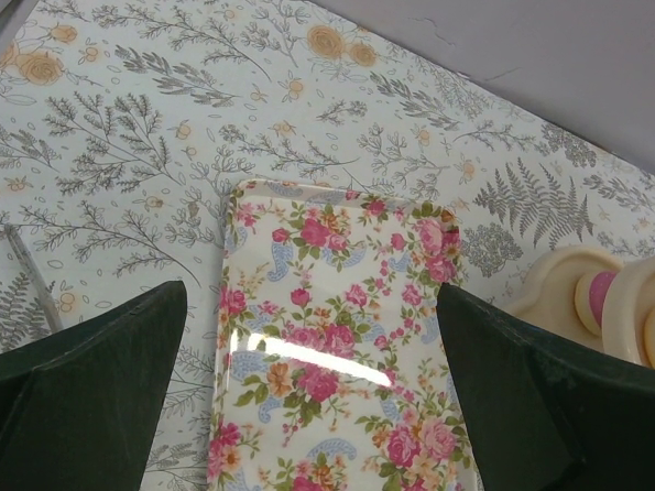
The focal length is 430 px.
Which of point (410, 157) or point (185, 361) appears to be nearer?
point (185, 361)

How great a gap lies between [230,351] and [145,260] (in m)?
0.096

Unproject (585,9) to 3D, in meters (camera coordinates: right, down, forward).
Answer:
(0.223, -0.204, 0.373)

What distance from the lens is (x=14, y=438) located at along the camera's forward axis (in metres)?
0.064

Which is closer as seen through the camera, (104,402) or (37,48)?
(104,402)

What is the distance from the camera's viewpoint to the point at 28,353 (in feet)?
0.267

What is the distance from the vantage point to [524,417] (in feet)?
0.296

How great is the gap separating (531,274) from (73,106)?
1.454 ft

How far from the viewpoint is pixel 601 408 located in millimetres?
67

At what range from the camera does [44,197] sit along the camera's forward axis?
315 millimetres

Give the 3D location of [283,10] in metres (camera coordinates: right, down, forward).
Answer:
(-0.044, -0.235, 0.425)

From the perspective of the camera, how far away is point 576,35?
399 millimetres

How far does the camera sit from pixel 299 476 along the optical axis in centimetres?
32.2

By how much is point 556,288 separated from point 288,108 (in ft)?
1.039

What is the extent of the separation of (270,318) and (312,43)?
10.79 inches

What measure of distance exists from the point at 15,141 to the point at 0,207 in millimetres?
53

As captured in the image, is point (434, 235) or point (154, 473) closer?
point (154, 473)

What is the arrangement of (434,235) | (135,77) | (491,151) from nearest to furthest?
(135,77) → (434,235) → (491,151)

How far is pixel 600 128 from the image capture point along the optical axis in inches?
19.90

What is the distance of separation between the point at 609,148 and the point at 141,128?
0.533 m

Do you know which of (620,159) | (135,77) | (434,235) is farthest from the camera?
(620,159)

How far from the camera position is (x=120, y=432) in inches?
3.94

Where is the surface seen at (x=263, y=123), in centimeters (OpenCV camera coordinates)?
(-5.8, -11.0, 38.8)
